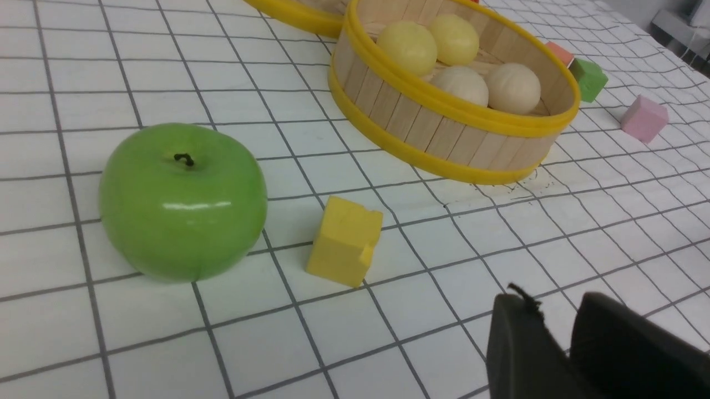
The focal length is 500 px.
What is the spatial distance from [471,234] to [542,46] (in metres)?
0.25

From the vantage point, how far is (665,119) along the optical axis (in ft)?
1.81

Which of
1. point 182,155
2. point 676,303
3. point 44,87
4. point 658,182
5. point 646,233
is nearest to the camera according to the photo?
point 182,155

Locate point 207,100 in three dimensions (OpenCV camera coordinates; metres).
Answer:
(-0.113, -0.080, 0.377)

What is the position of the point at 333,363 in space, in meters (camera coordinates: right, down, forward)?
(-0.013, 0.082, 0.260)

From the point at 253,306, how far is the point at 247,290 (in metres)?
0.01

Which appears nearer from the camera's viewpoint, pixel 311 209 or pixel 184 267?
pixel 184 267

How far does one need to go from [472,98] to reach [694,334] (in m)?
0.24

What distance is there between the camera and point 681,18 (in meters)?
1.15

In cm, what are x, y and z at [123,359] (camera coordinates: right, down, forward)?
(-10.6, 7.0, 22.8)

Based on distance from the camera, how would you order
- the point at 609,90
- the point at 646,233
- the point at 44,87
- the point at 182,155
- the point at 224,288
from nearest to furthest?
1. the point at 182,155
2. the point at 224,288
3. the point at 44,87
4. the point at 646,233
5. the point at 609,90

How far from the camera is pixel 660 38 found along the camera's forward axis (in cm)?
117.6

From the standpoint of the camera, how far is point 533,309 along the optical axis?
10.5cm

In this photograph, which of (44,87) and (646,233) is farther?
(646,233)

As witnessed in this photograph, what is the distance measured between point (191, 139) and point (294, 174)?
0.376ft

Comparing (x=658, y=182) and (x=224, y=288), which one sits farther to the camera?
(x=658, y=182)

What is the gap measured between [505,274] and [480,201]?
72 mm

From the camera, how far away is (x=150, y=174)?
8.73 inches

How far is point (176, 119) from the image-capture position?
0.35 metres

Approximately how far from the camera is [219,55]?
16.65 inches

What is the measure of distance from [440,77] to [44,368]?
1.076 ft

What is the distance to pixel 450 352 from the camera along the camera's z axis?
11.37 inches

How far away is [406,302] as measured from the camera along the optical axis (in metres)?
0.30
